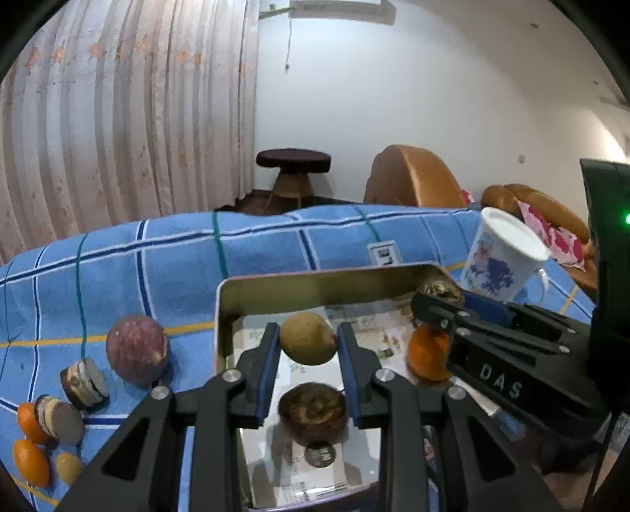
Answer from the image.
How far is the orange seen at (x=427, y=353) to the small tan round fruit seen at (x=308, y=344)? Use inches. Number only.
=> 3.8
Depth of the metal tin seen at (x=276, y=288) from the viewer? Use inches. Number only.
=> 7.2
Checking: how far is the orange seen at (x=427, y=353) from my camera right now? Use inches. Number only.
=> 5.8
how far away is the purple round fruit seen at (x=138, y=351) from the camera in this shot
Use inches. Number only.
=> 4.7
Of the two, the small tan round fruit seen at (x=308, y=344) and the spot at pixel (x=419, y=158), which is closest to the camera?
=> small tan round fruit seen at (x=308, y=344)
